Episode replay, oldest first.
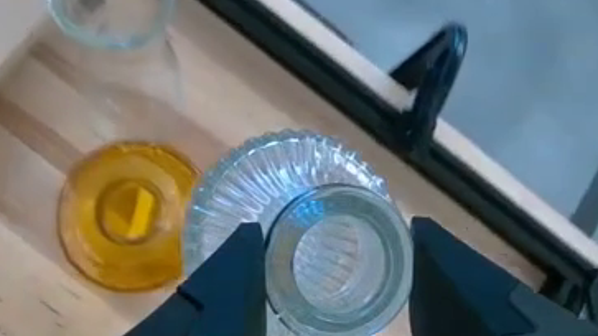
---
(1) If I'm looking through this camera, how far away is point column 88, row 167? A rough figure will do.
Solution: 25 cm
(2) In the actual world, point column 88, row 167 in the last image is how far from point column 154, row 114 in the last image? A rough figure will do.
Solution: 9 cm
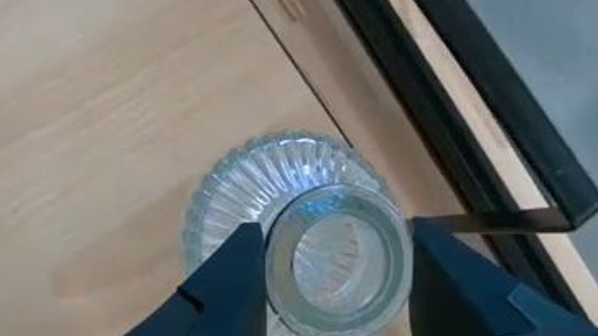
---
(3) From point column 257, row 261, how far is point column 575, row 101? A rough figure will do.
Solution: 135 cm
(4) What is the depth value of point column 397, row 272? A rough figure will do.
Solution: 10 cm
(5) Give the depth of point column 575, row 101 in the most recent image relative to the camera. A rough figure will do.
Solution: 126 cm
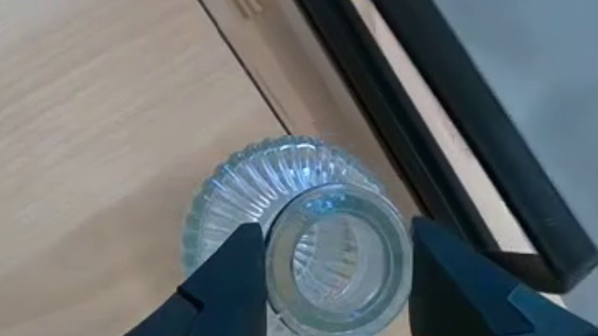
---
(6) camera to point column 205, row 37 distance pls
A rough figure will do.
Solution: 23 cm
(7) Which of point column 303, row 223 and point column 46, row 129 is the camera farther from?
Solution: Point column 46, row 129
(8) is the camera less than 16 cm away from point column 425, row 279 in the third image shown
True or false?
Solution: True
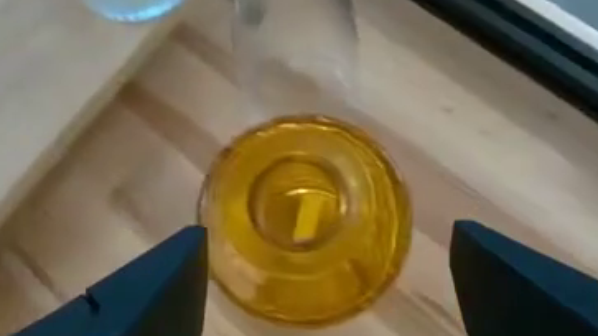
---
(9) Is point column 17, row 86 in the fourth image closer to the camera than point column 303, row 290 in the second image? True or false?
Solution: False
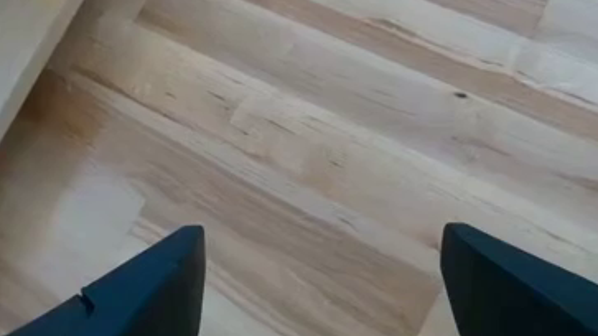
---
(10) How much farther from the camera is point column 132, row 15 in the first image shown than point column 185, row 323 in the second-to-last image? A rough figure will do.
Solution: 12 cm
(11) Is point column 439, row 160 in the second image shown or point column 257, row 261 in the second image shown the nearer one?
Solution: Point column 257, row 261 in the second image shown
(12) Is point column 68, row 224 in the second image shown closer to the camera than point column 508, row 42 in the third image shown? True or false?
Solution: True
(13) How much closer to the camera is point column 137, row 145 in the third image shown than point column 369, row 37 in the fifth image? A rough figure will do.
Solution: 10 cm
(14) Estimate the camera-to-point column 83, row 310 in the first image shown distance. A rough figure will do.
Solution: 31 cm
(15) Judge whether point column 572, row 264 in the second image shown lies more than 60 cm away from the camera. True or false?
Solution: False
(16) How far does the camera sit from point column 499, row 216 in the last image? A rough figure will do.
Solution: 29 cm
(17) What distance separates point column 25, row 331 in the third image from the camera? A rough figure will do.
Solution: 20 cm
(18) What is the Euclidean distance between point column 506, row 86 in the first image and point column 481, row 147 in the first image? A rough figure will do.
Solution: 19 cm
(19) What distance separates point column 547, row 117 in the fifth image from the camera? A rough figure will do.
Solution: 30 cm
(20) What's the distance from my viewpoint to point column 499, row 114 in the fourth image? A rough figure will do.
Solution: 27 cm
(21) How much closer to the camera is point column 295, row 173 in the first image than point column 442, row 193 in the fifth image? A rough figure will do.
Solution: 15 cm
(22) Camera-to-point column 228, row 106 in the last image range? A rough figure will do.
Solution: 32 cm
